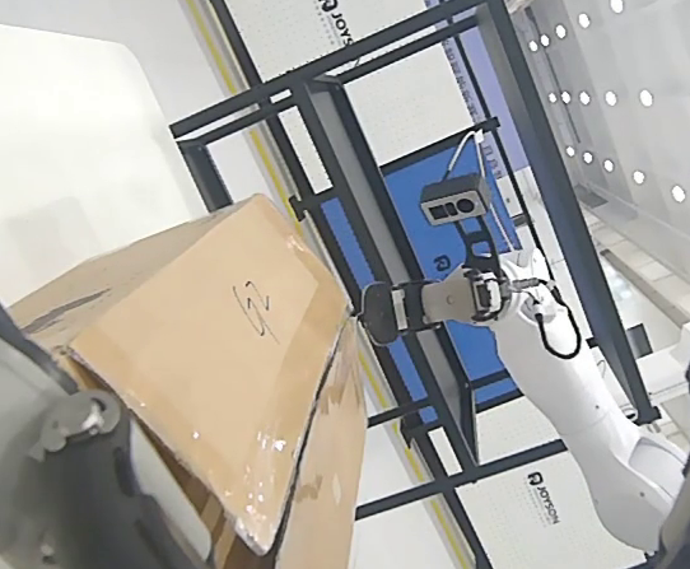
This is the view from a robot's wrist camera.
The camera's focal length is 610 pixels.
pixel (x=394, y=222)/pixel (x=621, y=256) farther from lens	pixel (x=621, y=256)
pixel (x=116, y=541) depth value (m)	0.08
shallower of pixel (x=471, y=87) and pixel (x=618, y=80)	pixel (x=471, y=87)
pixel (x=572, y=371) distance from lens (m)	0.66
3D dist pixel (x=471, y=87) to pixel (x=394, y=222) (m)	1.99
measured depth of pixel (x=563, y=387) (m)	0.67
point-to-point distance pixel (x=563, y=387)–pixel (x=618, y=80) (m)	6.46
